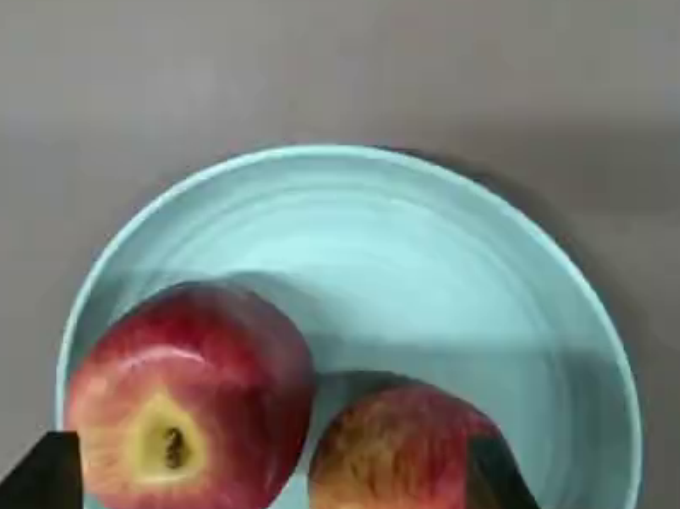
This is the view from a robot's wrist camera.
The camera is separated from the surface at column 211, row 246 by 23.9 centimetres.
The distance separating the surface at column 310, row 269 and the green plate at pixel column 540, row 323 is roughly 8.1 centimetres.
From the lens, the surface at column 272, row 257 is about 23.9 centimetres away.
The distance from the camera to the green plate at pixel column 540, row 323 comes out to 22.4 centimetres.
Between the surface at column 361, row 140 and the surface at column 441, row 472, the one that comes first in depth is the surface at column 441, row 472.
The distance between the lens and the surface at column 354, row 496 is 19.2 centimetres.
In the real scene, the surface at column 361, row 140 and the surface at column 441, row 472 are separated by 11.4 centimetres, point to point.
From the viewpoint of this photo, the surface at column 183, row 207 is 23.1 centimetres away.
